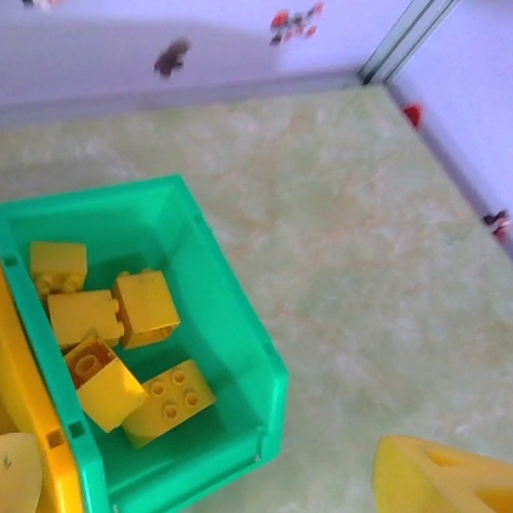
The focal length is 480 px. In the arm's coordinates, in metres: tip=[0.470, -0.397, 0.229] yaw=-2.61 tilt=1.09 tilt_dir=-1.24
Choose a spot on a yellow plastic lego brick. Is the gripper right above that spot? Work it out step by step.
Yellow plastic lego brick: pixel (180, 394)
Going straight down, the gripper lands at: (90, 501)
Gap right in the picture ≈ 0.053 m
Gap up in the picture ≈ 0.069 m
Picture right, in the arm's axes = (cos(yaw), sin(yaw)) = (cos(-2.61), sin(-2.61)) = (-0.862, -0.507)
Picture up, in the arm's axes = (-sin(yaw), cos(yaw)) = (0.507, -0.862)
Move = gap right × picture right + gap up × picture up = 0.053 × (-0.862, -0.507) + 0.069 × (0.507, -0.862) = (-0.011, -0.086) m
Goal = tip + move = (0.470, -0.397) + (-0.011, -0.086) = (0.459, -0.483) m
Distance to move = √((-0.011)² + (-0.086)²) = 0.087 m
Lined up (within 0.02 m)? 0.087 ≥ 0.02, so no
